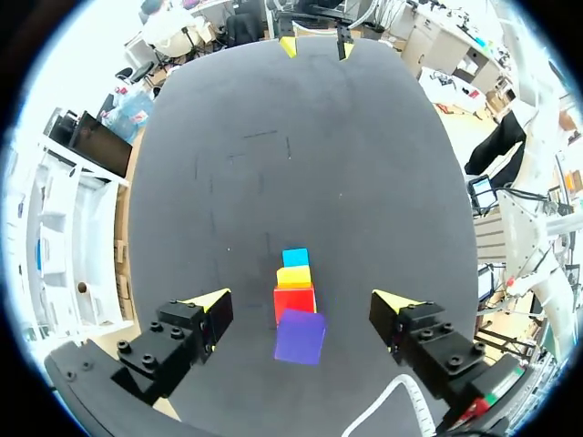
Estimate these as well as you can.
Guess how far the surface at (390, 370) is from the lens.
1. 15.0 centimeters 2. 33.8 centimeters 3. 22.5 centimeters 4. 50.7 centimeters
3
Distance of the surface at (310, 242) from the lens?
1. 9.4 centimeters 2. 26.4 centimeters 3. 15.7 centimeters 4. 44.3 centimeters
2
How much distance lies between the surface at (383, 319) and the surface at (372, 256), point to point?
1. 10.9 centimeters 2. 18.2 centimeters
2
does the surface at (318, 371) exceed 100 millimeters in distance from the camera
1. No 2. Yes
2
